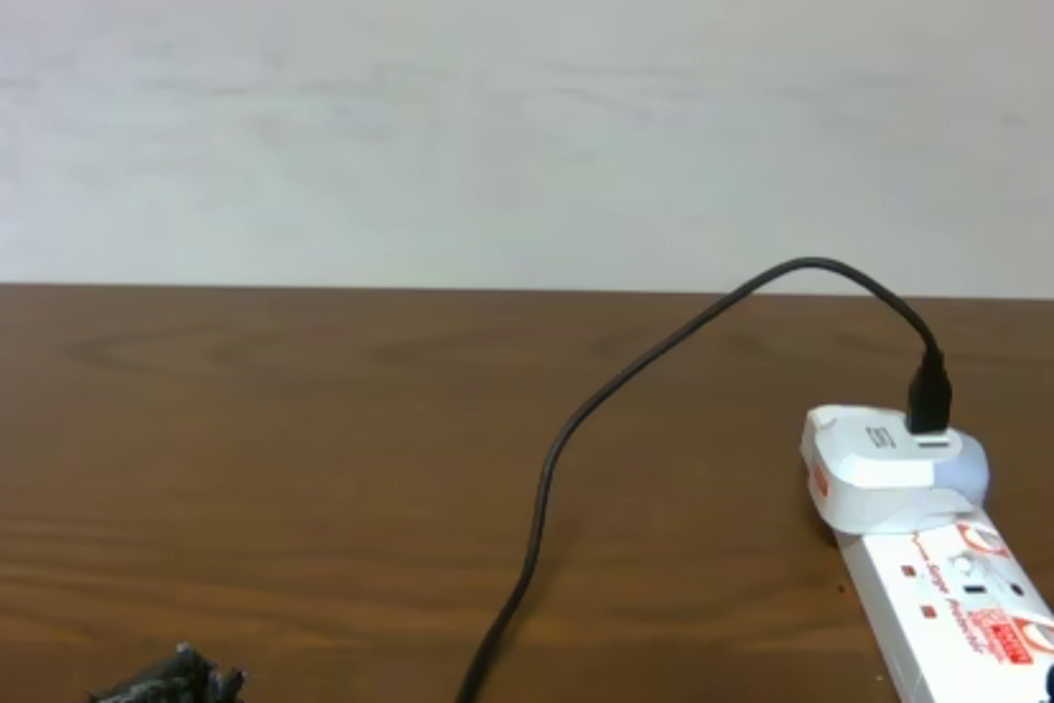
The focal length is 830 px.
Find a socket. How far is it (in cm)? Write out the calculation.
Location: (966, 632)
Edge pixels: (893, 678), (1051, 614)
Size in pixels = √((1051 − 893)² + (678 − 614)²) = 170 px
Actual size ≈ 6.5 cm
Depth = focal length × actual size / size in pixels = 830 × 6.5 / 170 = 31.7 cm
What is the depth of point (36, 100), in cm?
54.0
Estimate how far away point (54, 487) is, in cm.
39.7
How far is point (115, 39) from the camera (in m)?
0.523
